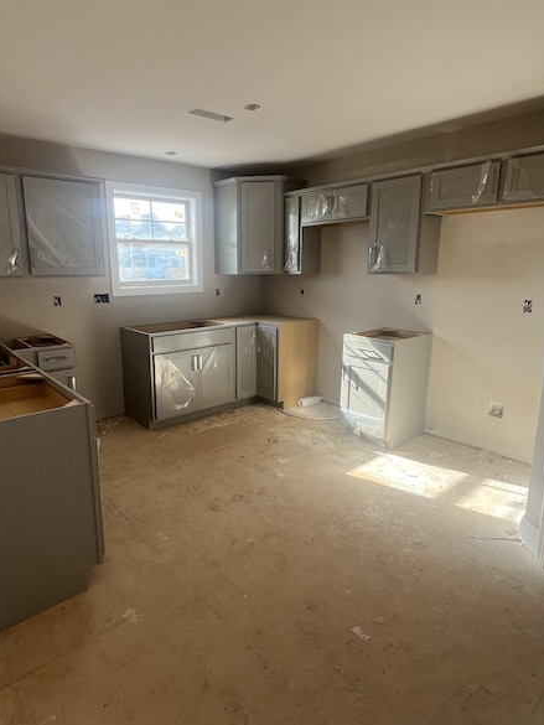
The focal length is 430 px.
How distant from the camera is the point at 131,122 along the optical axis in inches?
119

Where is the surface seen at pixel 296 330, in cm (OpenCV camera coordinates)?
(24, -35, 461)

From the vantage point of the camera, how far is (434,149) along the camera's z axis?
3639 mm

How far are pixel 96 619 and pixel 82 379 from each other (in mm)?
2576

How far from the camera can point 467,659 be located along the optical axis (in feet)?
5.91

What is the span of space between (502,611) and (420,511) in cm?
79

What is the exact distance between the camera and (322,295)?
4.73m

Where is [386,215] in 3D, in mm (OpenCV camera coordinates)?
(953, -1269, 3736)

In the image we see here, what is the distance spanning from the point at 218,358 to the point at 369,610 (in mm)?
2769

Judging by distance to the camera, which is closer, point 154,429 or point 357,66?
point 357,66

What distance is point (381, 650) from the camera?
1815 millimetres

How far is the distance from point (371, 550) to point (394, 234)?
8.26ft

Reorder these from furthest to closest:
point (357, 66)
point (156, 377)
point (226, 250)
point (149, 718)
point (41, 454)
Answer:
point (226, 250) → point (156, 377) → point (357, 66) → point (41, 454) → point (149, 718)

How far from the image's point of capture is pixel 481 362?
12.0 feet

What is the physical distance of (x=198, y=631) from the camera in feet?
6.04

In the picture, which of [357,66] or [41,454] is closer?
[41,454]

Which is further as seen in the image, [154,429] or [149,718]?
[154,429]

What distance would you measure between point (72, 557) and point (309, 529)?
1300mm

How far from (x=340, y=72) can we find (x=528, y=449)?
9.79 feet

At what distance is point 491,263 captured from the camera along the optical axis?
3.49m

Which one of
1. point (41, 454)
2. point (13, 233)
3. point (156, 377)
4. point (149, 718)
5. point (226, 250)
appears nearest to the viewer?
point (149, 718)

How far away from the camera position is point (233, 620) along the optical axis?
1.91 metres

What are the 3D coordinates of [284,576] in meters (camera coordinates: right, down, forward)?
(0.05, 1.06, 2.19)
